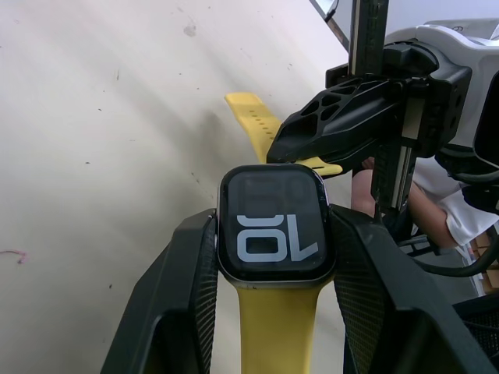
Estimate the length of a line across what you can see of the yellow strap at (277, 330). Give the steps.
Physical size: about 2.1 cm
Endpoints: (241, 332), (313, 329)
Apparent size = sqrt((313 - 241)^2 + (332 - 329)^2) = 72 px
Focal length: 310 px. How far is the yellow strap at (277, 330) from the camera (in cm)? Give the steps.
Depth = focal length * physical size / apparent size = 310 * 2.1 / 72 = 9.0 cm
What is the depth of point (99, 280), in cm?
11.3
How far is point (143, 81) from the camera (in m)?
0.169
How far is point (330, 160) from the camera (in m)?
0.120
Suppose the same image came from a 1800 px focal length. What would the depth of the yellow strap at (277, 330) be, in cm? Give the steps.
Depth = focal length * physical size / apparent size = 1800 * 2.1 / 72 = 52.5 cm
